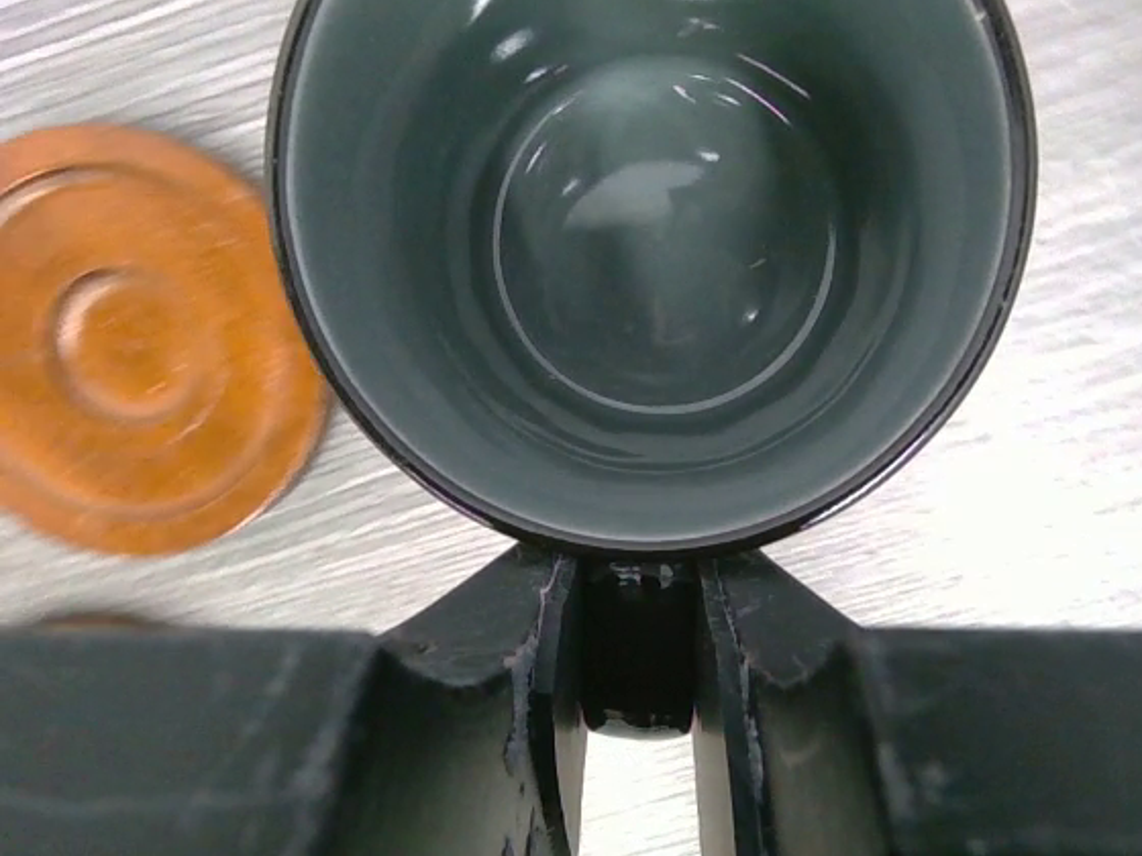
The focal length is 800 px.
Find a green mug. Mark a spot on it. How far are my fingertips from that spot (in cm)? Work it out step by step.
Where the fingertips would meet: at (640, 503), depth ≈ 14.9 cm
Green mug: at (655, 202), depth ≈ 14.3 cm
Ahead = object depth − fingertip depth = 14.3 − 14.9 = -0.6 cm
Right of the fingertips ≈ 0.3 cm
Down from the fingertips ≈ -5.5 cm
Distance = √(ahead² + right² + down²) = √((-0.6)² + 0.3² + (-5.5)²) = 5.5 cm
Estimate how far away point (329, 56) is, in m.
0.09
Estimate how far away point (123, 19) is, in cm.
19.6
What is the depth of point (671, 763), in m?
0.22
